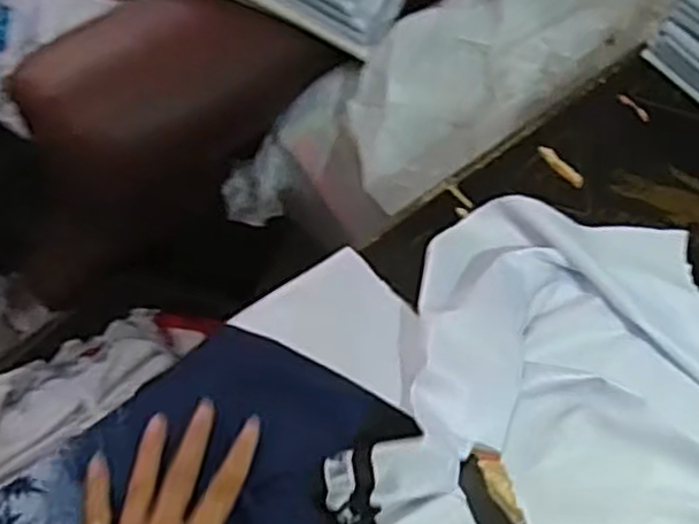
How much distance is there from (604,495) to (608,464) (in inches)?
0.89

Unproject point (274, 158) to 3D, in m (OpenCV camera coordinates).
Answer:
(-0.085, -0.124, 0.969)

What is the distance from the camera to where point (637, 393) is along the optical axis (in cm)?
56.9

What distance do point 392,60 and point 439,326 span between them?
0.348 m

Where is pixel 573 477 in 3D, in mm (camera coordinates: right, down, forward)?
(164, 157, 556)

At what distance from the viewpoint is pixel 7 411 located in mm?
1020

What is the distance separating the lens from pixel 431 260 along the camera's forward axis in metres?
0.641

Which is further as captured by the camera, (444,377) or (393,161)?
(393,161)

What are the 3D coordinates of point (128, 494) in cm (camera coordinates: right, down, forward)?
(-14.8, 16.0, 55.7)

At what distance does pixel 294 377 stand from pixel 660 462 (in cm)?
27.5

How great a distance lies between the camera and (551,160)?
0.695 meters

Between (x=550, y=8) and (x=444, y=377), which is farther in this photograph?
(x=550, y=8)

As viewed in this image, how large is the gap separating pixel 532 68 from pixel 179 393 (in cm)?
48.9

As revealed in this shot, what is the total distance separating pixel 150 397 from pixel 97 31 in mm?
468

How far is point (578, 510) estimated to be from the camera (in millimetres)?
546

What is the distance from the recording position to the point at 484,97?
2.822ft

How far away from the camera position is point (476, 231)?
0.651 m

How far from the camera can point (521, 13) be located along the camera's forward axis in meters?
0.849

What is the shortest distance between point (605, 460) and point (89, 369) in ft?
2.436

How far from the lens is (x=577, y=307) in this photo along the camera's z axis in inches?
24.12
